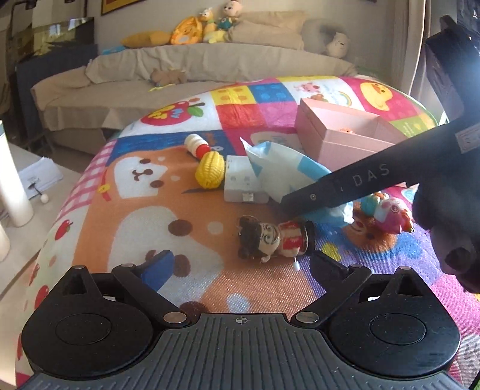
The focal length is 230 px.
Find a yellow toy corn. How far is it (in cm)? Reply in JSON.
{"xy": [210, 171], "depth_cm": 24.0}
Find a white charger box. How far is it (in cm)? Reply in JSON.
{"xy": [242, 184], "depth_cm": 23.9}
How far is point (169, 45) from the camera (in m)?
1.37
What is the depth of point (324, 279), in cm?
11.0
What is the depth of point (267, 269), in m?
0.18
